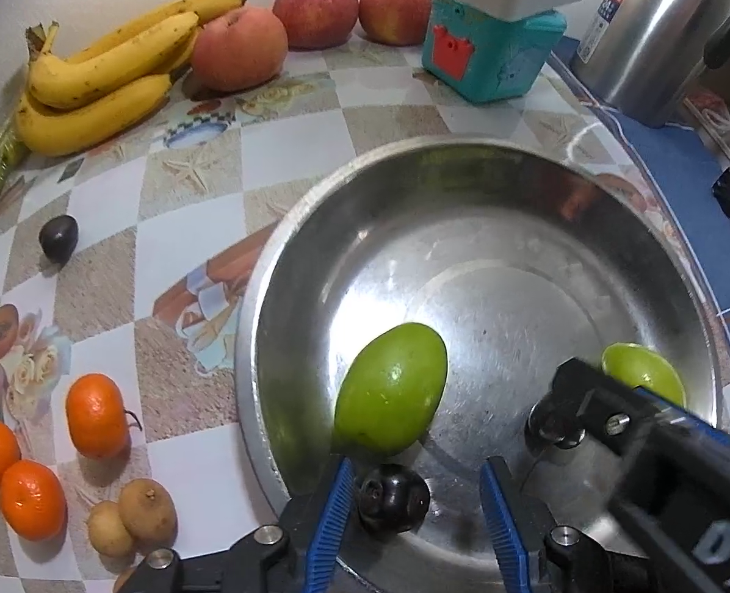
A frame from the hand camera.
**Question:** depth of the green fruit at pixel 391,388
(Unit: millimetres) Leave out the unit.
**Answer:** 126

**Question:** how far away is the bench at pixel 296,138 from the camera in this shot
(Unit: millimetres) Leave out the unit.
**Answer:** 221

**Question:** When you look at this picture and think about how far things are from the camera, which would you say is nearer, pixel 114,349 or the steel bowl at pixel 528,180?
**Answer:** pixel 114,349

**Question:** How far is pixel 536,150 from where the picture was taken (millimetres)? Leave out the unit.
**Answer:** 183

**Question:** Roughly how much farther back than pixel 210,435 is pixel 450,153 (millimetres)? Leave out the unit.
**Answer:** 34

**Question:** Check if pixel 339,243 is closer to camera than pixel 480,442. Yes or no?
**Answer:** no

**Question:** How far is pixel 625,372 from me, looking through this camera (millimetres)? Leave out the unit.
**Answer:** 140

